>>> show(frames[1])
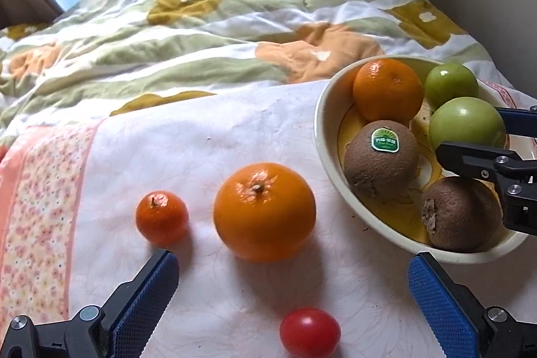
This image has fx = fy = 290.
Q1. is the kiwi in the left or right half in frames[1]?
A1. right

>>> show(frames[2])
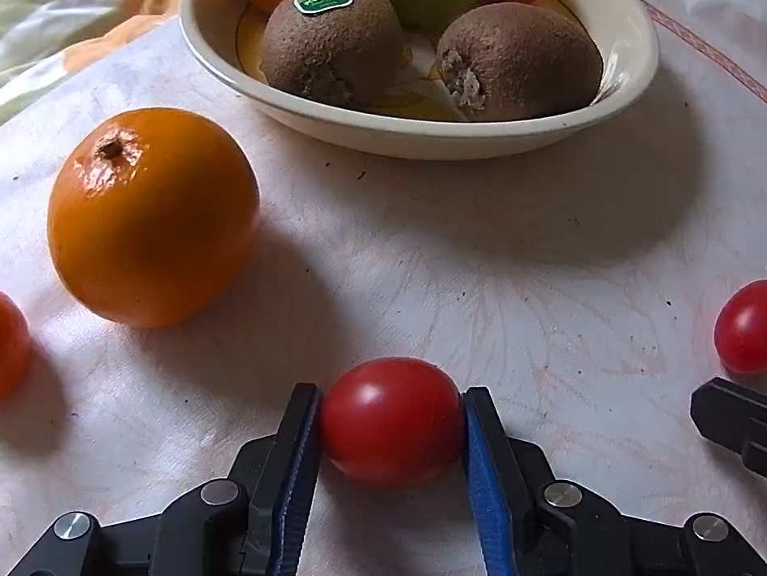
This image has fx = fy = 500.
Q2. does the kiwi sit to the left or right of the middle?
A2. right

